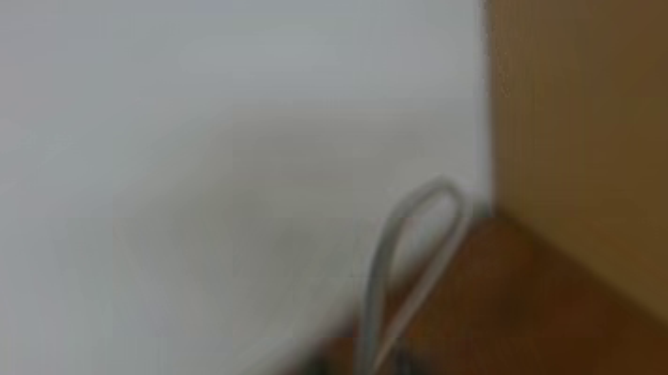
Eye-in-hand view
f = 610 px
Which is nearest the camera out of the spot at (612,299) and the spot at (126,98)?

the spot at (126,98)

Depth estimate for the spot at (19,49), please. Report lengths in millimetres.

around 262 millimetres

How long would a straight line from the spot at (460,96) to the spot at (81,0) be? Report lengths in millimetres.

around 288 millimetres

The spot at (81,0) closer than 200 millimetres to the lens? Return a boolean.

false

